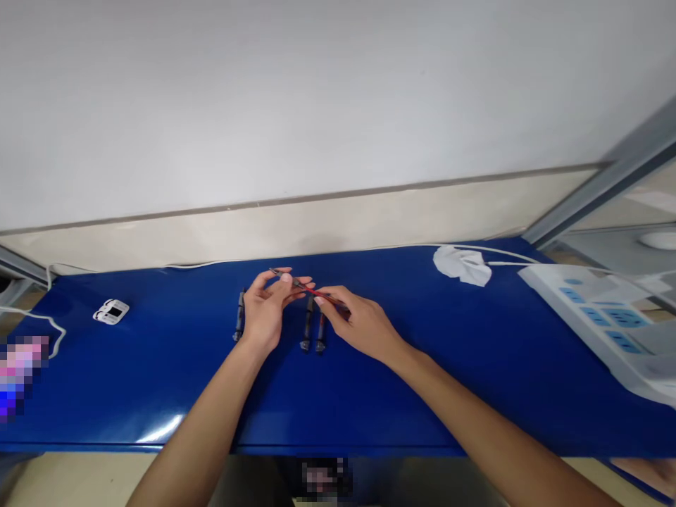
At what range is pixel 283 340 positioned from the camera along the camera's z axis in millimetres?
369

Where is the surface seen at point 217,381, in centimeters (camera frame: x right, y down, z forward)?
(-15.2, 22.3, 26.4)

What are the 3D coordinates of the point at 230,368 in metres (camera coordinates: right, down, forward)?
(-0.138, 0.204, 0.276)

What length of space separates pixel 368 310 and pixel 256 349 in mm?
169

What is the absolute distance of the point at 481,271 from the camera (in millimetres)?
492

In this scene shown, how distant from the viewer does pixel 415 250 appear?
0.572 metres

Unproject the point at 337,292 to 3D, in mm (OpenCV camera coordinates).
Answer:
(-4, 78, 366)

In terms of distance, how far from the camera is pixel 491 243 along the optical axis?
0.637 meters

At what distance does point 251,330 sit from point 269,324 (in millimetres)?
27

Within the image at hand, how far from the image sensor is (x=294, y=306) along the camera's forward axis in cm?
41.7

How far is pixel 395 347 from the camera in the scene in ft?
1.115

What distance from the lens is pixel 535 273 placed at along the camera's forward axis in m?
0.524

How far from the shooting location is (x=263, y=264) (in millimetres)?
508

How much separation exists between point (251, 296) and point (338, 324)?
5.49 inches

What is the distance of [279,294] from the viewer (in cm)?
33.3

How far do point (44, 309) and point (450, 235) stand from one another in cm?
95.6
